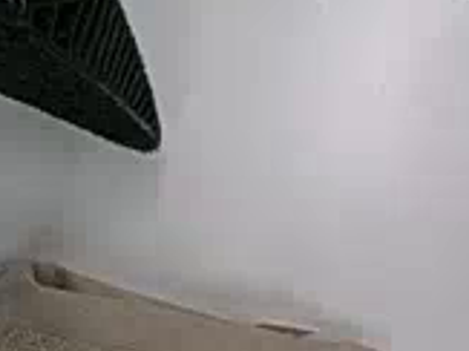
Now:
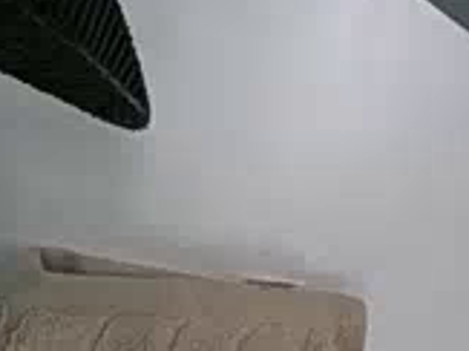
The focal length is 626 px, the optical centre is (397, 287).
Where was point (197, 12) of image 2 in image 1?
out of view
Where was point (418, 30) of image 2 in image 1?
out of view
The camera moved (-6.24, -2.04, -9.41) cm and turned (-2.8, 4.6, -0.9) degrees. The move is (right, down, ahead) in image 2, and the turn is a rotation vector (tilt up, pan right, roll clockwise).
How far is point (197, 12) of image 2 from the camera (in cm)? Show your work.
Same point in image 1: out of view, so can't triangulate
Depth by eye ≈ 22.0 cm
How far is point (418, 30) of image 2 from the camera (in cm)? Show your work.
Same point in image 1: out of view, so can't triangulate
Depth by eye ≈ 29.6 cm
